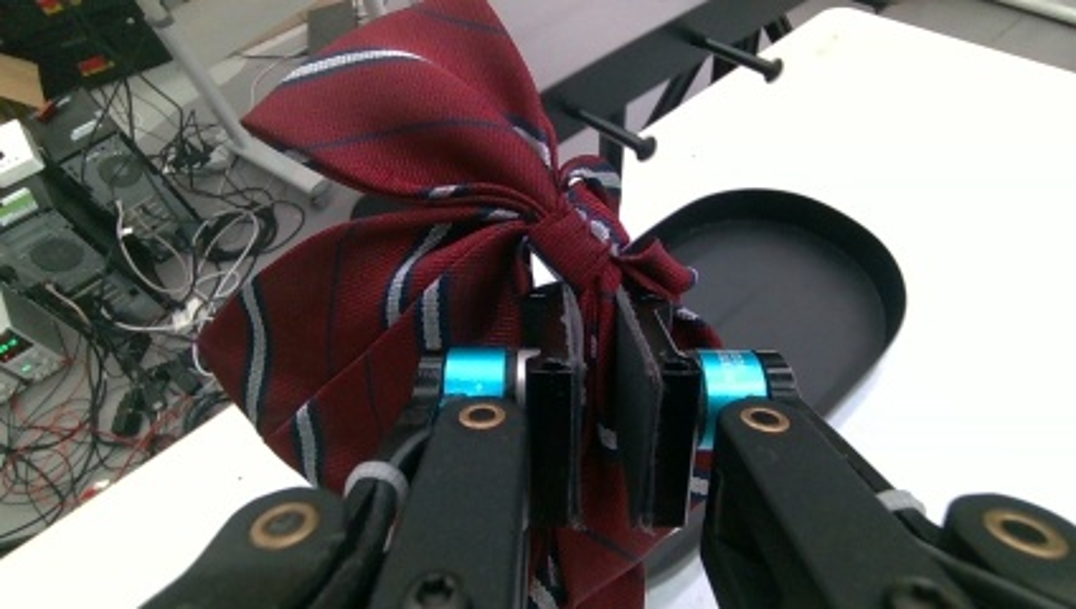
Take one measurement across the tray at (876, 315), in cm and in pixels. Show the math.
Real span ≈ 14.9 cm
Opposite edges: (705, 199), (872, 366)
Span in pixels = √((872 − 705)² + (366 − 199)²) = 236 px
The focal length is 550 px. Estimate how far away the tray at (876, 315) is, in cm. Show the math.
Depth = focal length × real span / span in pixels = 550 × 14.9 / 236 = 34.7 cm
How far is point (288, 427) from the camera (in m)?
0.112
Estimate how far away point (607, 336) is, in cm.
9.6
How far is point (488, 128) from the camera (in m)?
0.096
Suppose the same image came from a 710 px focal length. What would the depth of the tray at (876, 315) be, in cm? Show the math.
Depth = focal length × real span / span in pixels = 710 × 14.9 / 236 = 44.8 cm
